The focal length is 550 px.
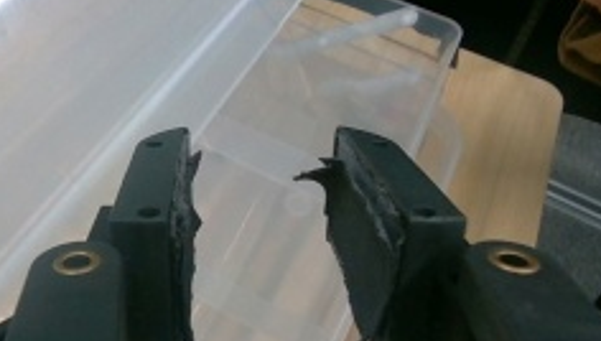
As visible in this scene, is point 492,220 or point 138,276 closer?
point 138,276

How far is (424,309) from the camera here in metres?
0.086

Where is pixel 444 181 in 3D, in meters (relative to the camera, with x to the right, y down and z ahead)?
(0.083, 0.007, 0.341)

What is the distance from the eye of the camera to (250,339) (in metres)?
0.351

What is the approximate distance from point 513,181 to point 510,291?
17.49 inches

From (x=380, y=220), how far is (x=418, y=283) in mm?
12

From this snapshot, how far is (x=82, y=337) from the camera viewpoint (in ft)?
0.190

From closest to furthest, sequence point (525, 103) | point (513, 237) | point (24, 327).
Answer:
1. point (24, 327)
2. point (513, 237)
3. point (525, 103)

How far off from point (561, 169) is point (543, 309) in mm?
1506

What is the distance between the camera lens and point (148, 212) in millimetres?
81

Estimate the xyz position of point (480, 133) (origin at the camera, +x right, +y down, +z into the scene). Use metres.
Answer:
(0.157, -0.033, 0.520)

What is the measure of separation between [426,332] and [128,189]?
0.051 m

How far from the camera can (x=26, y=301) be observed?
0.062 metres

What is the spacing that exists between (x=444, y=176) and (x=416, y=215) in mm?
272

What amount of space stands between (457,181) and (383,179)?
39.9 cm

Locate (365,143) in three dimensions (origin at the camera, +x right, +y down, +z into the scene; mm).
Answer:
(12, -5, 107)

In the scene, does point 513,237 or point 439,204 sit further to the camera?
point 513,237

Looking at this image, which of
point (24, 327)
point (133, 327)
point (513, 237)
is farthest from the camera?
point (513, 237)

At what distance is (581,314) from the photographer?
0.068 m

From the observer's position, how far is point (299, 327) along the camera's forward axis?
0.365 metres

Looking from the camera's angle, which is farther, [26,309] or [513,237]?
[513,237]

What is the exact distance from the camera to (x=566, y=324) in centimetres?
6.6

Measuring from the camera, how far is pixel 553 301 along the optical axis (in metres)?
0.070
